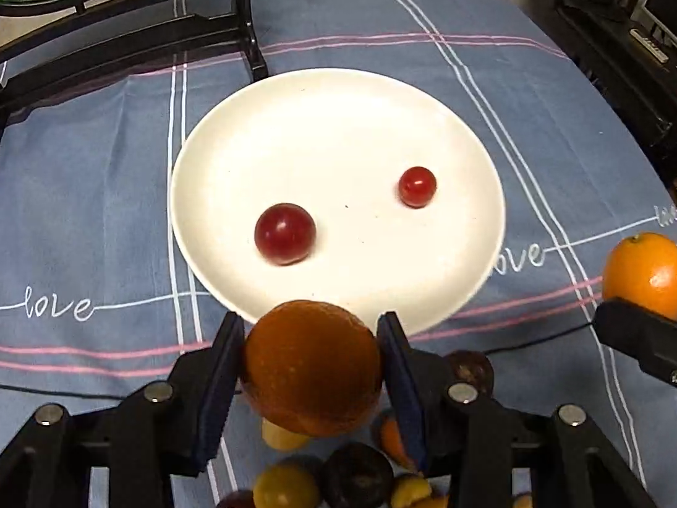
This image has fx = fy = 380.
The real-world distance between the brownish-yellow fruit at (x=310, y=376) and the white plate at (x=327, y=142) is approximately 25.8 cm.
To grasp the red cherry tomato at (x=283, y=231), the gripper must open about 4.0 cm.
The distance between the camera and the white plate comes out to 32.6 cm.
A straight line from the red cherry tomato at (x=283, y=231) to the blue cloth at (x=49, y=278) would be 19.9 cm long.
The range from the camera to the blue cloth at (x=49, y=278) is 25.5 cm.
